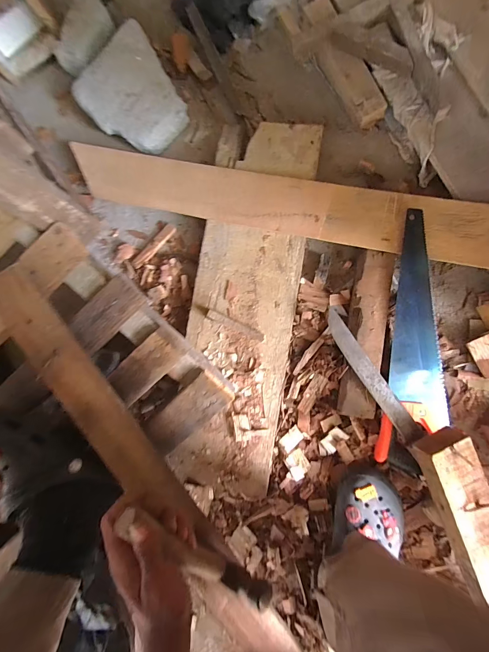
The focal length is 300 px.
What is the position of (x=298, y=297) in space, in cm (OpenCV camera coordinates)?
(9.7, -5.2, 55.2)

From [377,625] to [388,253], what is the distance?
46.5 centimetres

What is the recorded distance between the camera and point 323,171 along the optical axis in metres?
0.568

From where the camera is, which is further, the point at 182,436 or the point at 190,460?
the point at 190,460

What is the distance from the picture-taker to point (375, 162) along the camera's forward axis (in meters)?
0.546

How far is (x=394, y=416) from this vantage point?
1.567 ft

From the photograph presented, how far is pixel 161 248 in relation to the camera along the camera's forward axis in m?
0.611

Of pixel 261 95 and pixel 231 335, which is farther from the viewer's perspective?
pixel 261 95

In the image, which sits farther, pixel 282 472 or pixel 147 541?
pixel 282 472

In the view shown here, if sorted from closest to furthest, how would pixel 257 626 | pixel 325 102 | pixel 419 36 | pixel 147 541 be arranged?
pixel 147 541 → pixel 257 626 → pixel 419 36 → pixel 325 102

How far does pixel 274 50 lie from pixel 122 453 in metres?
0.766

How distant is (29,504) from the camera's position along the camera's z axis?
1.291ft

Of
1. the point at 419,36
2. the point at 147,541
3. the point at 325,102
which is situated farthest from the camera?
the point at 325,102

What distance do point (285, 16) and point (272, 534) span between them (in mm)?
957

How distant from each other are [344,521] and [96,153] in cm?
78.8

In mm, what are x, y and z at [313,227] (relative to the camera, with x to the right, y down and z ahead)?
(120, -172, 532)

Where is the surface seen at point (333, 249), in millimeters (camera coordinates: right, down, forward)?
(167, -143, 569)

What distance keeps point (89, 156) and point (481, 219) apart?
27.39 inches

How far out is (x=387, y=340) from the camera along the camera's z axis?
504 millimetres

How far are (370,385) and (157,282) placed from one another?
0.427 meters

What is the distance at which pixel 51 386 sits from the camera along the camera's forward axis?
0.409m

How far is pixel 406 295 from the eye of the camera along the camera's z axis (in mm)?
495

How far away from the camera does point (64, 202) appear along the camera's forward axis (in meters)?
0.434
